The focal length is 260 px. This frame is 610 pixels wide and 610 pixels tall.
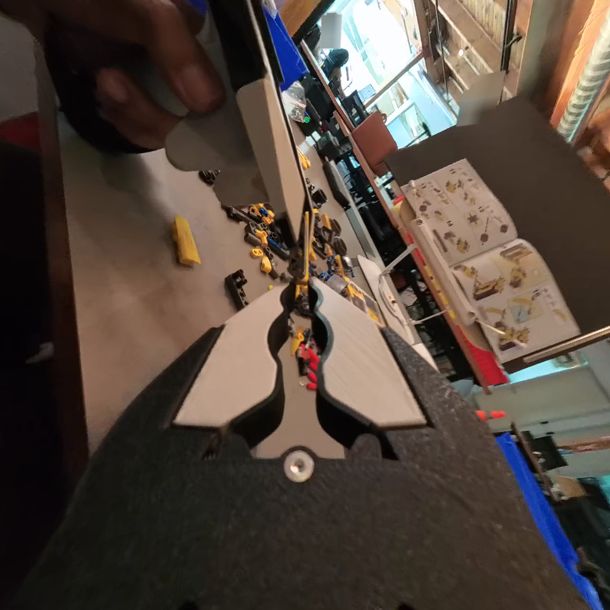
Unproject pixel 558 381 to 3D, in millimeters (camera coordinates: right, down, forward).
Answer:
(4490, 1360, 4535)

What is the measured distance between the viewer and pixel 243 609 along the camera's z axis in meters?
0.036

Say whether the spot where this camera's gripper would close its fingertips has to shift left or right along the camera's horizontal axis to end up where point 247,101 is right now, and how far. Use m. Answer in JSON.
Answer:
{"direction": "left", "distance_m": 0.023}

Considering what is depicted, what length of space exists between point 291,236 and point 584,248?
1.834 ft

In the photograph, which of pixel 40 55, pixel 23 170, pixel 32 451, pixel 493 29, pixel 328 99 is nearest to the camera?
pixel 32 451

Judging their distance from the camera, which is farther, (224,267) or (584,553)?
(584,553)

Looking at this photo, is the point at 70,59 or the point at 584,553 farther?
the point at 584,553

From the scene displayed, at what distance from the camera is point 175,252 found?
17.7 cm

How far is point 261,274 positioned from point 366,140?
98.98 inches

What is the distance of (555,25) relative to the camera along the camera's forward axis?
246.6cm

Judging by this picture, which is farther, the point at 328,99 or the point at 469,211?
the point at 328,99

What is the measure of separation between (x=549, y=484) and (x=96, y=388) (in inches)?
186.66

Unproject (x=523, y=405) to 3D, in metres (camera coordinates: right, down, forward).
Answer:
(3.999, 1.838, 4.679)

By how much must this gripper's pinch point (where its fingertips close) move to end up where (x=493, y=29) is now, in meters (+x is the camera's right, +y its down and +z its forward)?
(3.182, -4.629, 4.159)

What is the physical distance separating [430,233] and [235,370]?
1.612ft

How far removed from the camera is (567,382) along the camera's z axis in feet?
14.697

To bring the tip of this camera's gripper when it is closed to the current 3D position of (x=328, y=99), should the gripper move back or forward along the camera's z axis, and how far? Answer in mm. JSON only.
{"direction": "forward", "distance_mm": 2112}

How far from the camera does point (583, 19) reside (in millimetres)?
2447

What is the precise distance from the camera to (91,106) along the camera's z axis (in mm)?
146

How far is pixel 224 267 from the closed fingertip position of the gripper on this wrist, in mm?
89

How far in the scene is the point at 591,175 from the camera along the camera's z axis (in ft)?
1.450

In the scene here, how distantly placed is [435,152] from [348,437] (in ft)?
2.001

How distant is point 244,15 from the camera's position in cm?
9.5

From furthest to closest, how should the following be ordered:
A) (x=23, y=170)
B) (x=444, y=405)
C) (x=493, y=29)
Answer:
(x=493, y=29), (x=23, y=170), (x=444, y=405)

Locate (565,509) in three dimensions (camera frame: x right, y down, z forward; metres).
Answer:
(2.620, 2.051, 2.572)

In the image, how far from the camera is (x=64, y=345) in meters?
0.117
